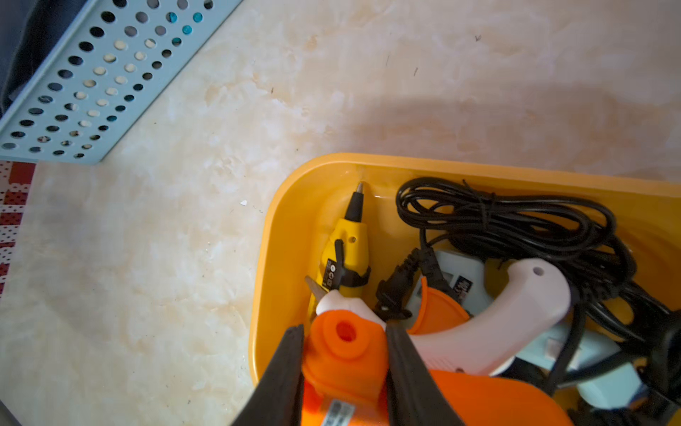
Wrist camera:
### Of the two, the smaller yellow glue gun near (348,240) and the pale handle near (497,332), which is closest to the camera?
Out of the smaller yellow glue gun near (348,240) and the pale handle near (497,332), closest to the camera is the pale handle.

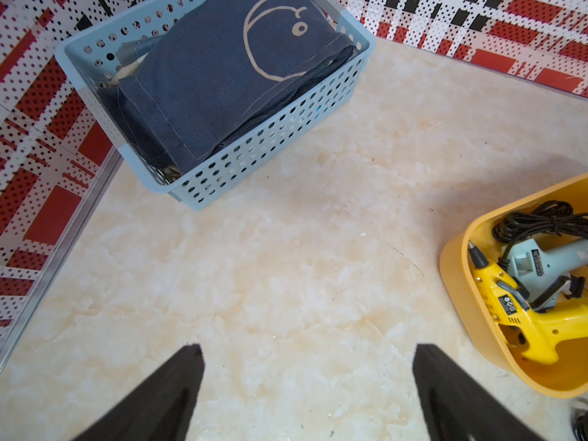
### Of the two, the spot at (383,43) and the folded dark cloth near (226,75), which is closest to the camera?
Out of the spot at (383,43) and the folded dark cloth near (226,75), closest to the camera is the folded dark cloth near (226,75).

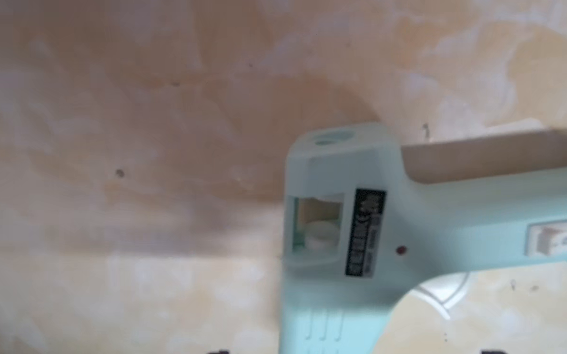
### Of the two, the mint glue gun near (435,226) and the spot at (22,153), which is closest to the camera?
Out of the mint glue gun near (435,226) and the spot at (22,153), closest to the camera is the mint glue gun near (435,226).

